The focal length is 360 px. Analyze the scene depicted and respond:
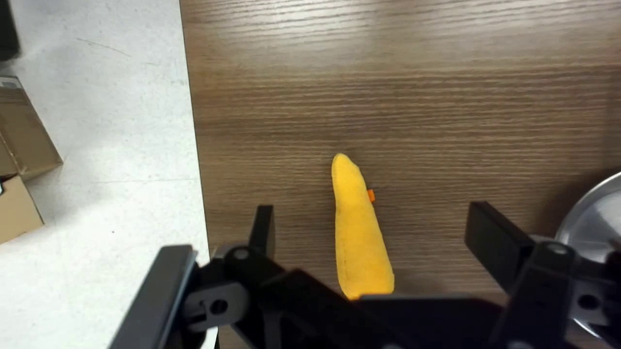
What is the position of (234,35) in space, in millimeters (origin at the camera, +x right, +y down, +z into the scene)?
(-58, -105, 266)

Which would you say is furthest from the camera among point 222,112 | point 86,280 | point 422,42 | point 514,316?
point 86,280

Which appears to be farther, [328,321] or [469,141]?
[469,141]

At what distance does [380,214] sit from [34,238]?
1.297m

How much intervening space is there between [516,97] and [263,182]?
0.198 m

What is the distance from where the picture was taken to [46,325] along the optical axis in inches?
48.45

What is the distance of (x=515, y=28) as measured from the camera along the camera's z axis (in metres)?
0.245

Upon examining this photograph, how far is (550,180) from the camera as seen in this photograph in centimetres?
26.5

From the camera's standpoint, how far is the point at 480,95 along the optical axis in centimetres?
25.7

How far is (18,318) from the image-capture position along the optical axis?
1.236m

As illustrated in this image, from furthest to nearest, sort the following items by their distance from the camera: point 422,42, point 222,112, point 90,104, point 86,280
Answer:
point 86,280
point 90,104
point 222,112
point 422,42

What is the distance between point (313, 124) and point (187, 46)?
11.3cm

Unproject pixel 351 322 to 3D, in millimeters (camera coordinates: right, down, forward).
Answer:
(9, 33, 79)

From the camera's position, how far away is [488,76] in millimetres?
253

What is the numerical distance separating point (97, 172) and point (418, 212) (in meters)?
1.074

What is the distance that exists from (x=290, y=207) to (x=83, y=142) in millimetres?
1014

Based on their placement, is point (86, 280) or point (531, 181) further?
point (86, 280)

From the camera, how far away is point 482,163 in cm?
26.8

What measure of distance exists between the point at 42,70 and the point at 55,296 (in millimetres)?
735

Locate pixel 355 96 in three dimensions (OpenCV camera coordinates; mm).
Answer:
(33, -60, 266)

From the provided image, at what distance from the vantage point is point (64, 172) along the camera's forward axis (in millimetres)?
1083

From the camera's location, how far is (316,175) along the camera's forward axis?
0.283 m
